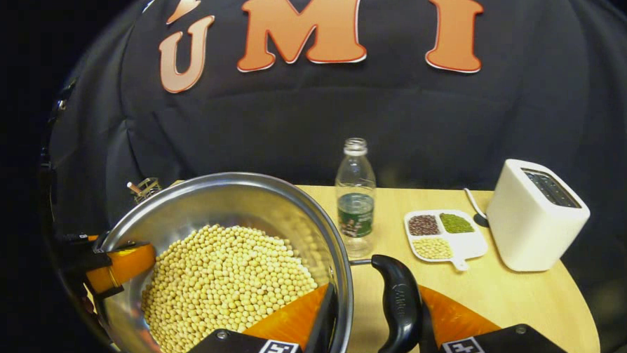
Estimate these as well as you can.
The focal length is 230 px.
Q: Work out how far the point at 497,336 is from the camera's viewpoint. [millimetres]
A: Approx. 38 mm.
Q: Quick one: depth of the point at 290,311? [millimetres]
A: Approx. 94 mm.
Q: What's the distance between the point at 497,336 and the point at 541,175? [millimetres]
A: Approx. 431 mm.
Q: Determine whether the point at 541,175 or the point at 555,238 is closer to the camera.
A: The point at 555,238.
